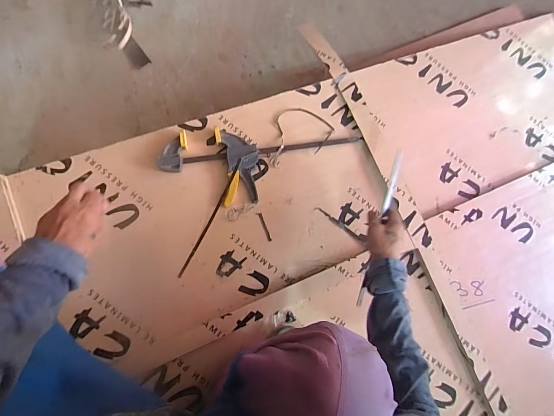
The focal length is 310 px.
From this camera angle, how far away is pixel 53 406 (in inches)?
16.08

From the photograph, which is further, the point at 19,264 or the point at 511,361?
the point at 511,361

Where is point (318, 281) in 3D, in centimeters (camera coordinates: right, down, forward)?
(9.4, 16.5, 68.4)

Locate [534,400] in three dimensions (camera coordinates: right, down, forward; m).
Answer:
(0.597, 0.444, 0.697)

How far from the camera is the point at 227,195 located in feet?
2.213

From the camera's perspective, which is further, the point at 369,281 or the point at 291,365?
the point at 369,281

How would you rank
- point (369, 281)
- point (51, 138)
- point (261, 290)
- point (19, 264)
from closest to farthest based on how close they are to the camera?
point (19, 264)
point (369, 281)
point (261, 290)
point (51, 138)

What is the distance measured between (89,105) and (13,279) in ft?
2.326

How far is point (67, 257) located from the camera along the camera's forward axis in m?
0.399

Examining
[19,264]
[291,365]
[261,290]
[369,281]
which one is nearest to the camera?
[291,365]

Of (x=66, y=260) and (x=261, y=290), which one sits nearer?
(x=66, y=260)

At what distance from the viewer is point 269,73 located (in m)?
0.937

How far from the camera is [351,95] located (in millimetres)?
772

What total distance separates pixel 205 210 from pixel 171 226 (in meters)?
0.079

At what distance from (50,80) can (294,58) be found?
73.2cm

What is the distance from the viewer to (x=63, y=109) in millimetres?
917

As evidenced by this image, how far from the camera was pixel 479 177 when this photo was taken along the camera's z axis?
782 mm

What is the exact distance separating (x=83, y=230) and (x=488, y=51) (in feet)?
3.656

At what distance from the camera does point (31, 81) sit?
928 mm

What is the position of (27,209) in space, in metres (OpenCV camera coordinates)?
(-0.499, 0.004, 0.632)

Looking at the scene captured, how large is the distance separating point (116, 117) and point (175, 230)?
468 mm

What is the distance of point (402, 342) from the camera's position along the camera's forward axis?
0.474 meters

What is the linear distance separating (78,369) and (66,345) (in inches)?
1.53
